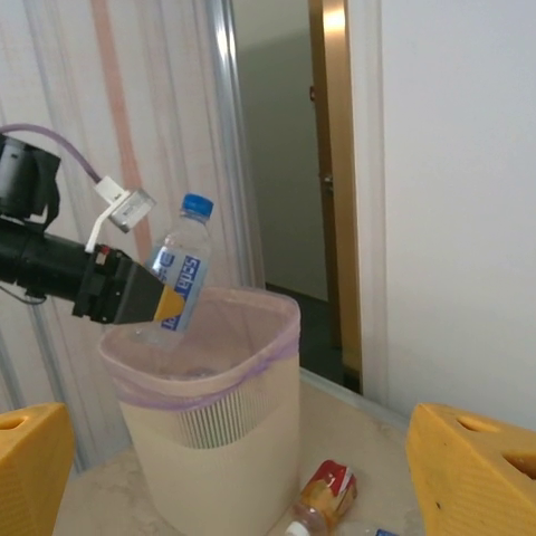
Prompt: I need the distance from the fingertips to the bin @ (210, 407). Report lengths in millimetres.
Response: ~436 millimeters

